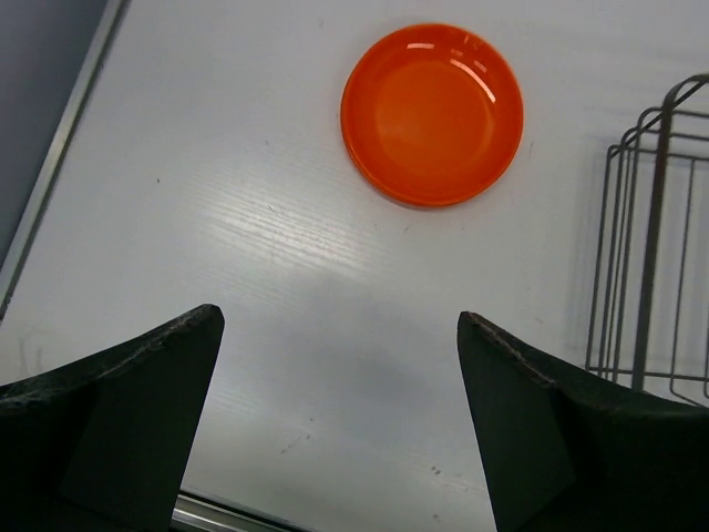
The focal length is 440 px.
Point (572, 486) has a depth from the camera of 2.8 in.
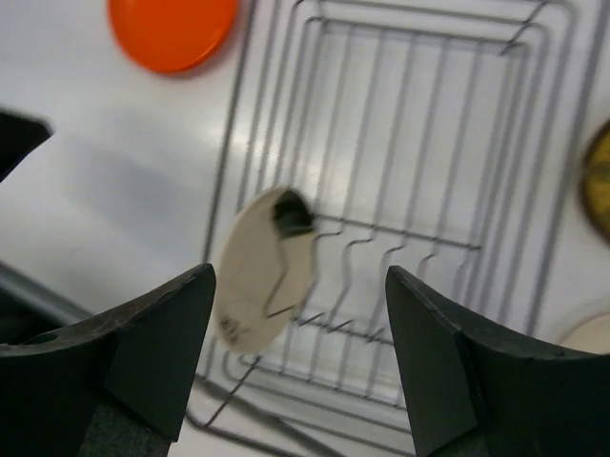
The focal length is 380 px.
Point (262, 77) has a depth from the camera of 15.8 in.
